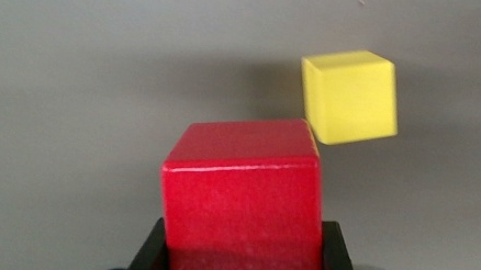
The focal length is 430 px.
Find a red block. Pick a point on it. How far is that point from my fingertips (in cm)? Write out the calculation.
Where the fingertips would meet: at (247, 242), depth ≈ 16.4 cm
Red block: at (241, 181), depth ≈ 13.3 cm
Ahead = object depth - fingertip depth = 13.3 - 16.4 = -3.1 cm
Right of the fingertips ≈ 0.0 cm
Down from the fingertips ≈ -3.1 cm
Total distance = √(ahead² + right² + down²) = √((-3.1)² + 0.0² + (-3.1)²) = 4.4 cm
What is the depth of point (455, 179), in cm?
34.0
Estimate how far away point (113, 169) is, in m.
0.30
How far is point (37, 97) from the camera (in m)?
0.29
